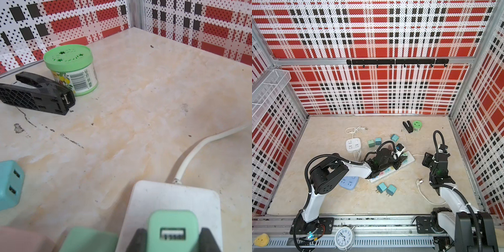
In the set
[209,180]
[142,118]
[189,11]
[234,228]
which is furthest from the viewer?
[189,11]

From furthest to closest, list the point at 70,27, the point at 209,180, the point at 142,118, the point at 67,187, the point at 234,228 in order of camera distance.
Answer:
1. the point at 70,27
2. the point at 142,118
3. the point at 67,187
4. the point at 209,180
5. the point at 234,228

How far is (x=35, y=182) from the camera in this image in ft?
0.725

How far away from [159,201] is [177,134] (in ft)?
0.357

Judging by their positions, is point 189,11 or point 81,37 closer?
point 189,11

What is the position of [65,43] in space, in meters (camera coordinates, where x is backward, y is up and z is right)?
(-0.502, 0.187, -0.136)

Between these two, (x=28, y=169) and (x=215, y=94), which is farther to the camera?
(x=215, y=94)

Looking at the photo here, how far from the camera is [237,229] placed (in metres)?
0.143

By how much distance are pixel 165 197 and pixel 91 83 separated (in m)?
0.229

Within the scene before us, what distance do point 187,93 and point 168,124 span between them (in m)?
0.080

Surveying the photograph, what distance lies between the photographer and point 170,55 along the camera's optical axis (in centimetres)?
39.6

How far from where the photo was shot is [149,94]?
307 mm

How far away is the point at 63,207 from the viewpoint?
19.4cm

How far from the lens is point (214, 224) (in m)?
0.125

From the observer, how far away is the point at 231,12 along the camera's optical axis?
14.80 inches

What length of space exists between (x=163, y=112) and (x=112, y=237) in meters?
0.177

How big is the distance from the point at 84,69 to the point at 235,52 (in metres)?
0.359

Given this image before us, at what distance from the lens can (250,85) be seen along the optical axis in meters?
0.288

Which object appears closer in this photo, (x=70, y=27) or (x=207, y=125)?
(x=207, y=125)

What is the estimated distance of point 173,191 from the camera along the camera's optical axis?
0.151 metres

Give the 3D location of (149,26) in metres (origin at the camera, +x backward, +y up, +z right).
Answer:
(-0.578, 0.291, 0.078)

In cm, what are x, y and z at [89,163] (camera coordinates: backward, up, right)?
(-22.6, -4.2, -3.9)

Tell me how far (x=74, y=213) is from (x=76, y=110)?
0.153 metres
